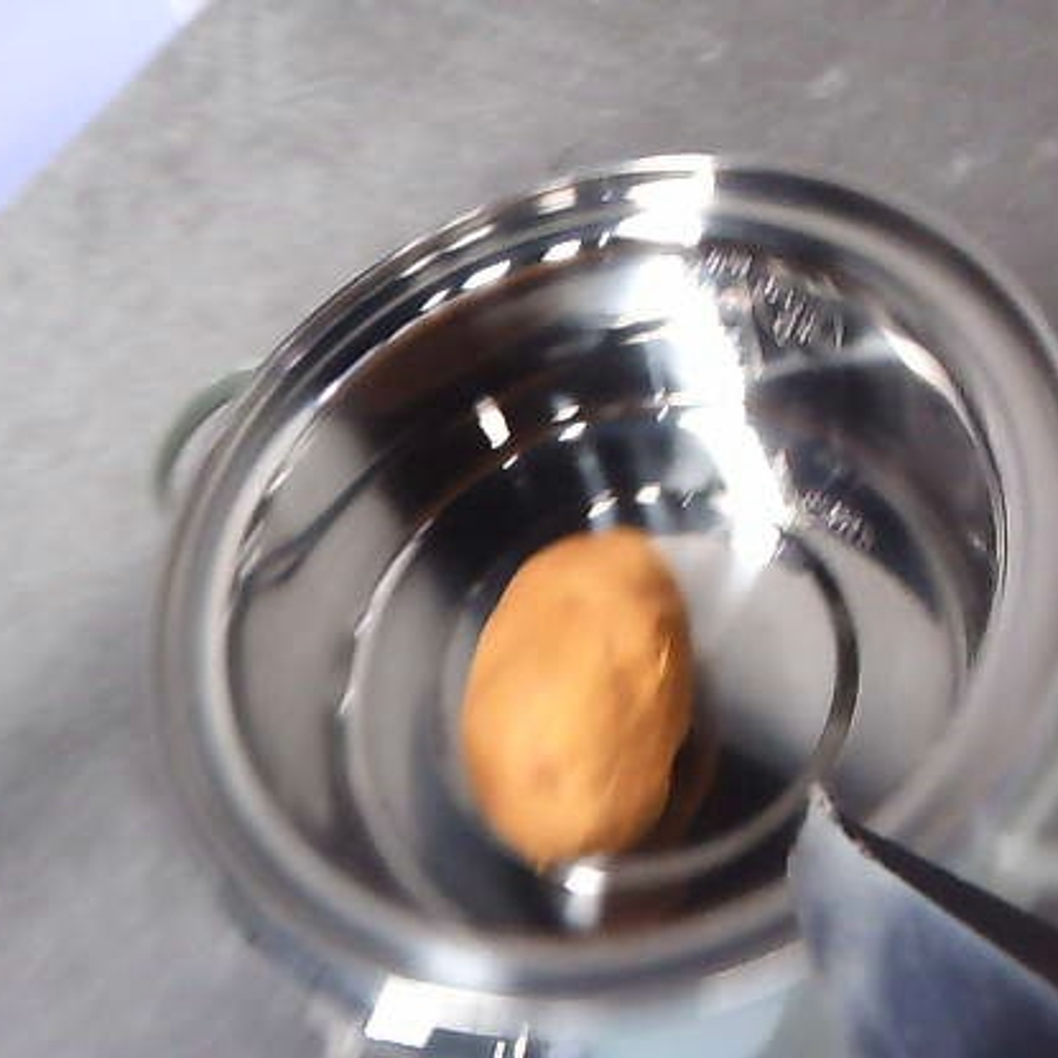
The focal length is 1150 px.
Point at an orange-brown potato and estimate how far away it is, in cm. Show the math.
Location: (574, 715)
Opposite edges: (577, 536), (577, 855)
Size in the image = 855 - 536 = 319 px
Real size ≈ 8.8 cm
Depth = focal length × real size / size in the image = 1150 × 8.8 / 319 = 31.7 cm
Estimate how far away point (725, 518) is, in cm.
36.7
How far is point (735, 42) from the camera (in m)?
0.540
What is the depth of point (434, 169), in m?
0.581
